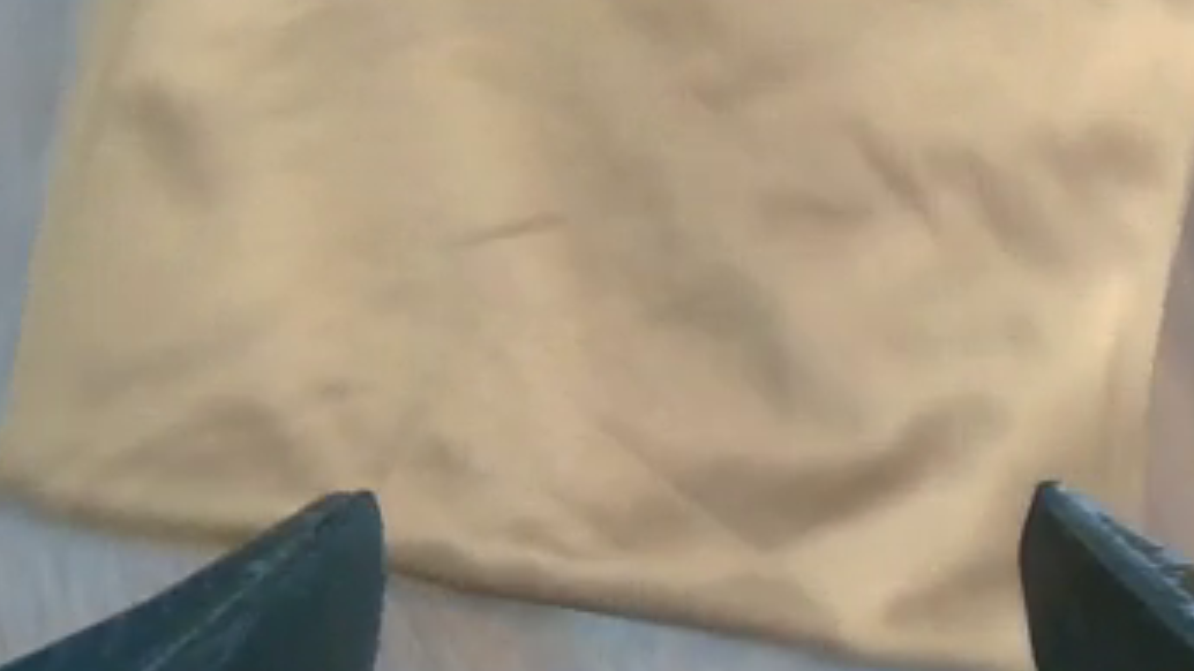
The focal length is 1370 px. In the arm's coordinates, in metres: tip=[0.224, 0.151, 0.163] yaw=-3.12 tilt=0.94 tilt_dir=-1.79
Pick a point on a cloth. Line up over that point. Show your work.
Cloth: at (641, 95)
Spot straight below the gripper: (491, 461)
Offset right in the image ≈ 0.033 m
Offset up in the image ≈ 0.081 m
Image right, in the arm's axes = (cos(yaw), sin(yaw)) = (cos(-3.12), sin(-3.12)) = (-1.000, -0.022)
Image up, in the arm's axes = (-sin(yaw), cos(yaw)) = (0.022, -1.000)
Move = offset right * image right + offset up * image up = 0.033 * (-1.000, -0.022) + 0.081 * (0.022, -1.000) = (-0.031, -0.082) m
Target = tip + move = (0.224, 0.151) + (-0.031, -0.082) = (0.193, 0.069) m
Length of the move = sqrt((-0.031)^2 + (-0.082)^2) = 0.088 m
Lined up before moving (within 0.02 m)? 0.088 >= 0.02, so no
